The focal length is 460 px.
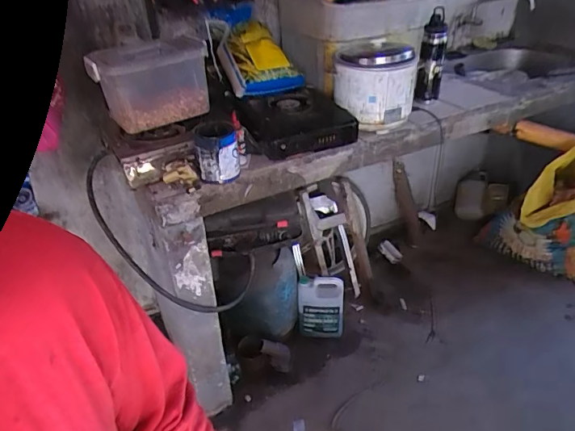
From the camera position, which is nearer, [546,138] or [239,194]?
[239,194]

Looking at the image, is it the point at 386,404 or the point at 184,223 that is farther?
the point at 386,404

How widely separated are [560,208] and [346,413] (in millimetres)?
1203

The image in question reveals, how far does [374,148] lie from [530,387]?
1.074 m

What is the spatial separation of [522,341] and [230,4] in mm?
1637

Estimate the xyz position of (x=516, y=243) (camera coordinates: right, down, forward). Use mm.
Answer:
(1034, 126, 2057)

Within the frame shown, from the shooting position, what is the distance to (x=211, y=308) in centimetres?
131.6

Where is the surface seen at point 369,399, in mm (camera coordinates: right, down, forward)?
(292, 656, 1625)

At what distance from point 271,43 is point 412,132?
49.0 centimetres

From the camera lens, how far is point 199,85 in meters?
1.143

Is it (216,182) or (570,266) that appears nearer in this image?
(216,182)

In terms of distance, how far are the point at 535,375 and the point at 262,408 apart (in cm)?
100.0

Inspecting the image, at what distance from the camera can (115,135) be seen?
1.162 meters

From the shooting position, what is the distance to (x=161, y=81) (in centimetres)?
109.3

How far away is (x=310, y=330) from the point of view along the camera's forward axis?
1791mm

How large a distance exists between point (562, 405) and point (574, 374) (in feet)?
0.474

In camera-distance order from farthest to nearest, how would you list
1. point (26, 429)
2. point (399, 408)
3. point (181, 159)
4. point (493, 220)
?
1. point (493, 220)
2. point (399, 408)
3. point (181, 159)
4. point (26, 429)

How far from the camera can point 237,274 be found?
1641 millimetres

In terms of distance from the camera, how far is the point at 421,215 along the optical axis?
7.821 ft

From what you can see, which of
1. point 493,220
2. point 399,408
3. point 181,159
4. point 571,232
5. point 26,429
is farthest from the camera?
point 493,220

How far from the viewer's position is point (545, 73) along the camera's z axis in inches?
69.72

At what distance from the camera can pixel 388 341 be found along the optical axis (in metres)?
1.836

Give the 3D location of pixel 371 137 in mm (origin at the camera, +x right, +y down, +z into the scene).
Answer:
(238, -220, 1285)
